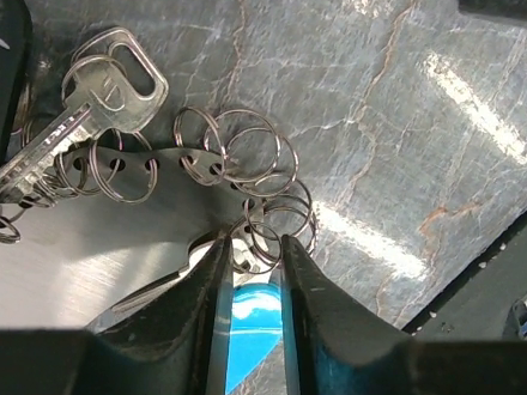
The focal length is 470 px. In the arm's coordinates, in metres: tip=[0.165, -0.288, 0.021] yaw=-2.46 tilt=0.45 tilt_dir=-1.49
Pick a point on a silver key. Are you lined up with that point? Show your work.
Silver key: pixel (103, 102)
Spot straight below the gripper: (248, 226)
Error right in the picture ≈ -0.038 m
Error up in the picture ≈ 0.048 m
Picture right, in the arm's axes = (cos(yaw), sin(yaw)) = (cos(-2.46), sin(-2.46)) = (-0.777, -0.630)
Picture up, in the arm's axes = (-sin(yaw), cos(yaw)) = (0.630, -0.777)
Move = error right × picture right + error up × picture up = -0.038 × (-0.777, -0.630) + 0.048 × (0.630, -0.777) = (0.060, -0.013) m
Target = tip + move = (0.165, -0.288) + (0.060, -0.013) = (0.225, -0.301) m
Distance to move = √(0.060² + (-0.013)²) = 0.061 m
Lined up (within 0.02 m)? 0.061 ≥ 0.02, so no
